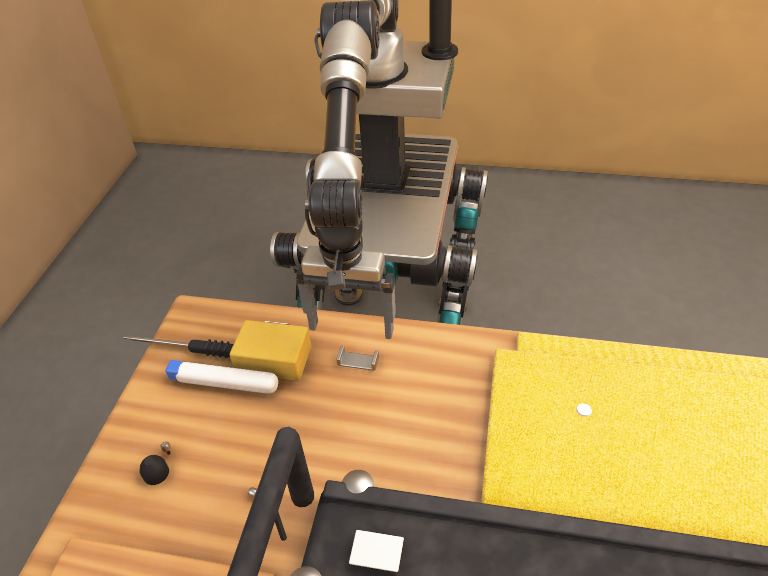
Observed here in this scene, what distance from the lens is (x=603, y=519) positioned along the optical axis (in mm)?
1004

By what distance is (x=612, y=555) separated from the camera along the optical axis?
0.933 metres

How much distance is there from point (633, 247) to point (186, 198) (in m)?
1.865

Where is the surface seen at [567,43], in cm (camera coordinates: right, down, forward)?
(69.4, -92.5, 250.7)

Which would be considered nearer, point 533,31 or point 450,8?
point 450,8

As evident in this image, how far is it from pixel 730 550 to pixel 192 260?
213.6cm

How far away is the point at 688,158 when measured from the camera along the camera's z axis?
2747 millimetres

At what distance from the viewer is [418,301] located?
2.385 metres

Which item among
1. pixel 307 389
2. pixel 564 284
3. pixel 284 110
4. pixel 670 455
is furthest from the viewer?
pixel 284 110

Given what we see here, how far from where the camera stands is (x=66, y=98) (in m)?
2.611

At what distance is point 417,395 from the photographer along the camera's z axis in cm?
121.6

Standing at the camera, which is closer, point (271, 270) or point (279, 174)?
point (271, 270)

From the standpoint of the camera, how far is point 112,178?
2.970 metres

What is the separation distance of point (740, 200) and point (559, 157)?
0.744 m

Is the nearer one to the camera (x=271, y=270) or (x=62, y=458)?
(x=62, y=458)

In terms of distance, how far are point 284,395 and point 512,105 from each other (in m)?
1.911

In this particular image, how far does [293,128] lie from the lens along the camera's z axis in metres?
3.006

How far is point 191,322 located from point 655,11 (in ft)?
6.553

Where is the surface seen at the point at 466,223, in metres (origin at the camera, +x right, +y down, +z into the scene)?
(0.244, -0.190, 1.957)

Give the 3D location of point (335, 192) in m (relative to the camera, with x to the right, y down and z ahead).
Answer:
(-0.070, -0.139, 0.962)

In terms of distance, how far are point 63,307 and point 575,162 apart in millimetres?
2140

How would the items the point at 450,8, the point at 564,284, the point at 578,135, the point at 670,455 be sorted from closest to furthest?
the point at 670,455
the point at 450,8
the point at 564,284
the point at 578,135

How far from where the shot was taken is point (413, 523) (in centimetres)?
98.0
